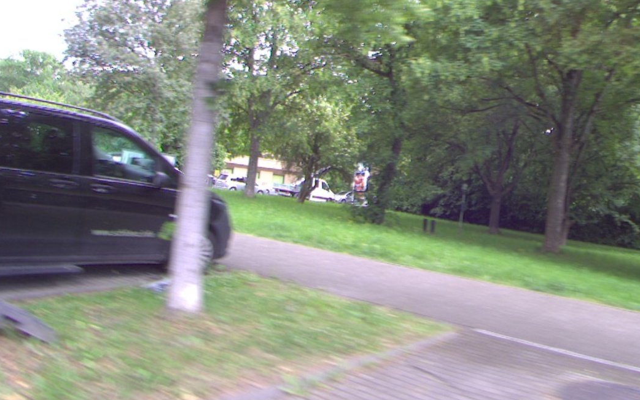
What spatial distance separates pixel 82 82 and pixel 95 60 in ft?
3.82

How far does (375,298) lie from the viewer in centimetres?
744

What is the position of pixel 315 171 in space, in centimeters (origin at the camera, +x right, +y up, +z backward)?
(-20, 185, -4095)

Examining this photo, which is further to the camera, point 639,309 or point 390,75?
point 390,75

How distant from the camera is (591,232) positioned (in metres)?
38.6

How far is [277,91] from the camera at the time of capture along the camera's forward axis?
2787 cm

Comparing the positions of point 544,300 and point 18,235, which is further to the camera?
point 544,300

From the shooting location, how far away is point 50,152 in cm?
673

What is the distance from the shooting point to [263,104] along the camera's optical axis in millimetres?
30836

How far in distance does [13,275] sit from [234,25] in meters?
3.19

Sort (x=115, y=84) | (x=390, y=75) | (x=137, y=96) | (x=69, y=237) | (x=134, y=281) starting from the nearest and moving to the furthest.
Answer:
(x=69, y=237) → (x=134, y=281) → (x=137, y=96) → (x=115, y=84) → (x=390, y=75)

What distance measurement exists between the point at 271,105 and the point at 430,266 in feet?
78.4

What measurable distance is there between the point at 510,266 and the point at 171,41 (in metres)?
15.4

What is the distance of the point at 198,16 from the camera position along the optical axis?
18.1 feet

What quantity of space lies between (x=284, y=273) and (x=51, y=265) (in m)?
2.84

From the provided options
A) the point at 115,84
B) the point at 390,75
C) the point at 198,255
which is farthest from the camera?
the point at 390,75

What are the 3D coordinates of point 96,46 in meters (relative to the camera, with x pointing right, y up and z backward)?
(-6.96, 4.68, -20.48)

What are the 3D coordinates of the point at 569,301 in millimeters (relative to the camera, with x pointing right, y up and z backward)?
(3555, -1397, -8248)

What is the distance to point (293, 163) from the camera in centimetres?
3906

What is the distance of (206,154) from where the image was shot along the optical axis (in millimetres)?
5451

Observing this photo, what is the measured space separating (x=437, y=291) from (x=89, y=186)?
14.7ft

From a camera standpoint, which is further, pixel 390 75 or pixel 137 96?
pixel 390 75

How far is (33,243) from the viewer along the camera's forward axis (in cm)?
666
